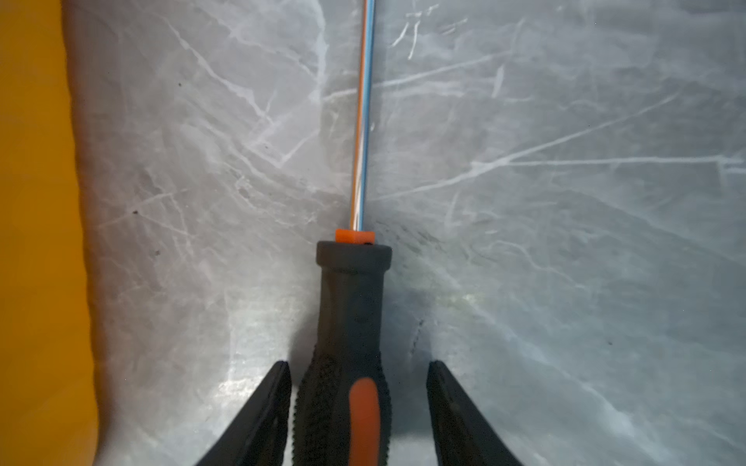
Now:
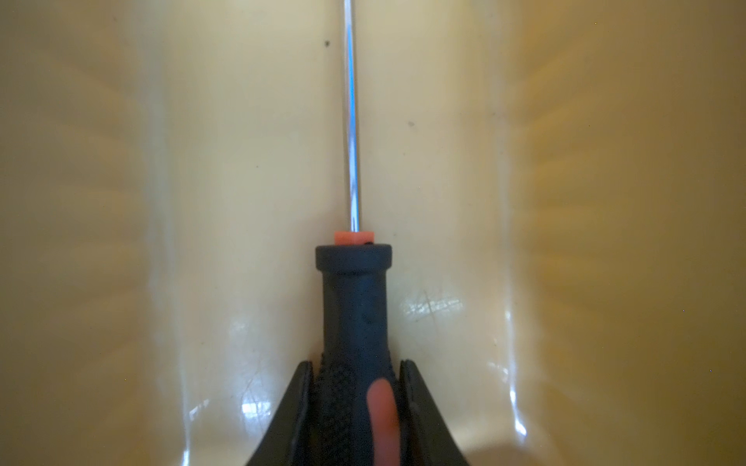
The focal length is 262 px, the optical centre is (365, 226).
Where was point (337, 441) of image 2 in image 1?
moved
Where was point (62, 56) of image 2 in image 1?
out of view
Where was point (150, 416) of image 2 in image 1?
out of view
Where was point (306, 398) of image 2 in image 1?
on the gripper
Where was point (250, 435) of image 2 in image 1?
out of view
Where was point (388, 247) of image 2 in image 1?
moved
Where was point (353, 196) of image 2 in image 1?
moved
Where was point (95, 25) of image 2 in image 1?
out of view
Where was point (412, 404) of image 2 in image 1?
on the gripper
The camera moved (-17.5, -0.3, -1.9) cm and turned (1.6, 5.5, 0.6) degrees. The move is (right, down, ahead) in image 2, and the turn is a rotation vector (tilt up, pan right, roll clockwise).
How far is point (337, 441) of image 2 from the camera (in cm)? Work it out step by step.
Match in image 1: it moved, so can't triangulate
Estimated depth ≈ 7.3 cm
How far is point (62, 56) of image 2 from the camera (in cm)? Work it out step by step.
Match in image 1: out of view, so can't triangulate
Estimated depth ≈ 7.2 cm
